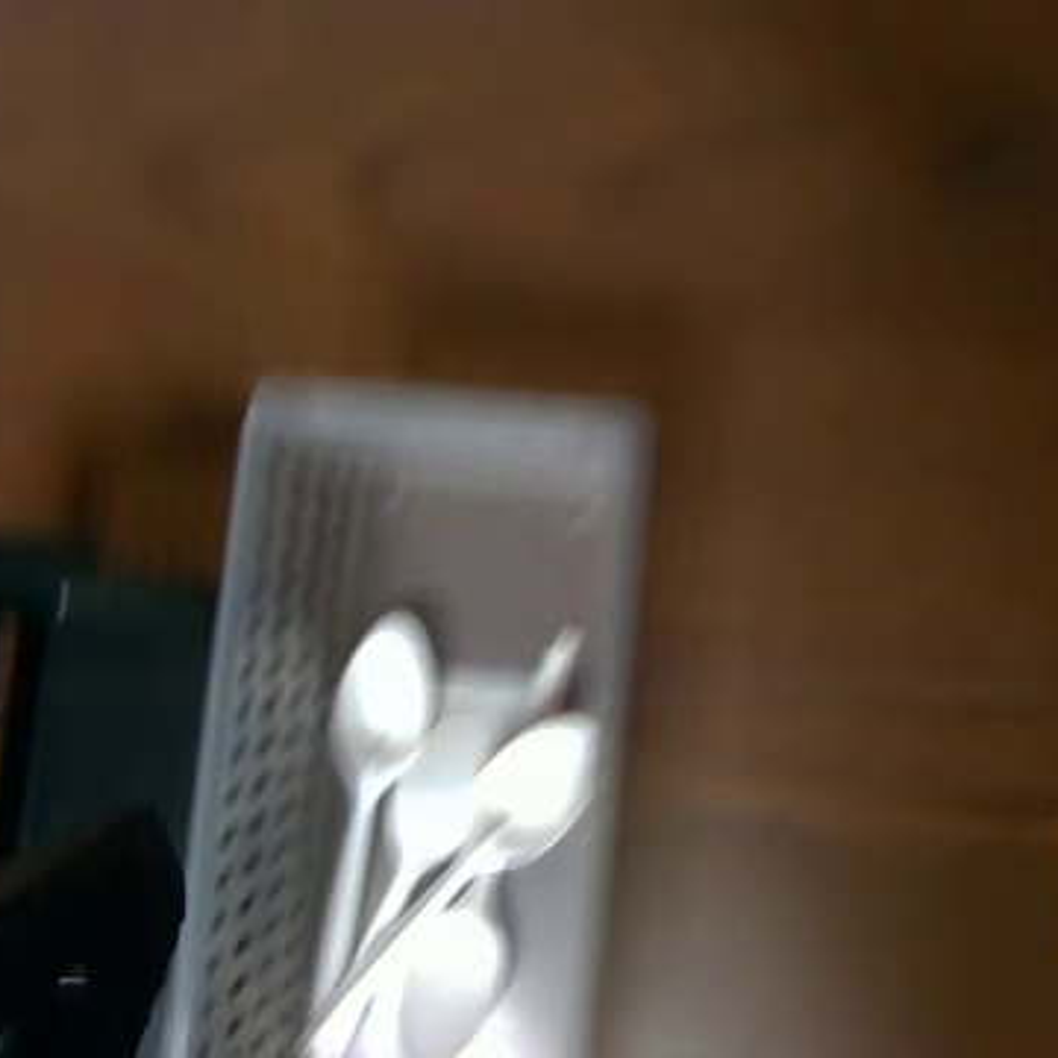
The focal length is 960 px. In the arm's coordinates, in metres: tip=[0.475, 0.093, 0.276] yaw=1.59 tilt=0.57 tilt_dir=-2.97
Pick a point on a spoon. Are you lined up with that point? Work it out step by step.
Spoon: at (383, 703)
Going straight down, the gripper lands at: (680, 713)
Gap right in the image ≈ -0.115 m
Gap up in the image ≈ 0.002 m
Image right, in the arm's axes = (cos(yaw), sin(yaw)) = (cos(1.59), sin(1.59)) = (-0.019, 1.000)
Image up, in the arm's axes = (-sin(yaw), cos(yaw)) = (-1.000, -0.019)
Move = gap right × image right + gap up × image up = -0.115 × (-0.019, 1.000) + 0.002 × (-1.000, -0.019) = (0.000, -0.115) m
New position = tip + move = (0.475, 0.093) + (0.000, -0.115) = (0.475, -0.022) m
Distance to move = √(0.000² + (-0.115)²) = 0.115 m
Lined up (within 0.02 m)? 0.115 ≥ 0.02, so no
